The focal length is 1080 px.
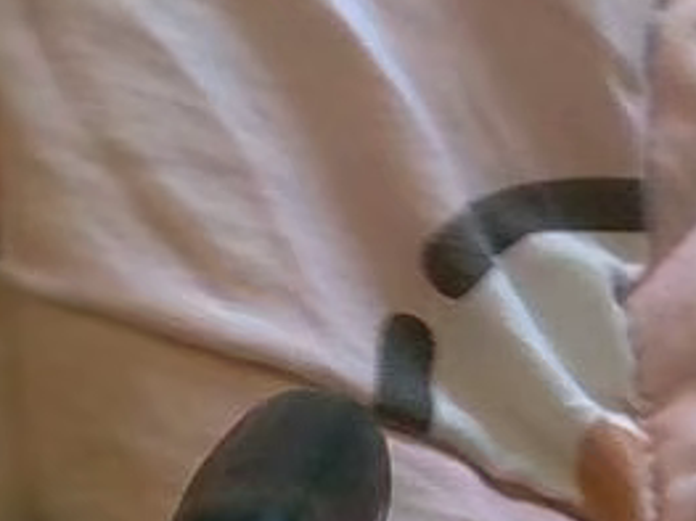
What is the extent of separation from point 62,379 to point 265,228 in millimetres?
40

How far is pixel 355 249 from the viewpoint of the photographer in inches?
7.06

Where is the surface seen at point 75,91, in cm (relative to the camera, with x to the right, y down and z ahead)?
(-4.2, -2.6, 18.3)

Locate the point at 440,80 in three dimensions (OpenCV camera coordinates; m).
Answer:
(0.017, -0.031, 0.191)

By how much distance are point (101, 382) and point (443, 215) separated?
0.061 meters

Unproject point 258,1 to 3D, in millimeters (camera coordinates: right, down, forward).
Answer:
(-14, -42, 188)

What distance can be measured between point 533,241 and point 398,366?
35 millimetres

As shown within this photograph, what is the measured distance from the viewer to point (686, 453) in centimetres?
17.9

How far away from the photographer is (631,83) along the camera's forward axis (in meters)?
0.198

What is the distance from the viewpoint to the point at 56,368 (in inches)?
6.96

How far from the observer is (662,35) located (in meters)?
0.207

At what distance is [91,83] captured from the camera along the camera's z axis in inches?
7.21

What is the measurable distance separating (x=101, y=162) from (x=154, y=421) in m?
0.041

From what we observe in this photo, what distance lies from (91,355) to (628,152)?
0.101 m

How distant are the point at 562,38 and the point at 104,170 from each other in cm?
8.3

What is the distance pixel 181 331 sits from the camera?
17.1 centimetres

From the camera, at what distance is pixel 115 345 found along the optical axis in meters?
0.173

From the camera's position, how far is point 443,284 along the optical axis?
18.2 centimetres
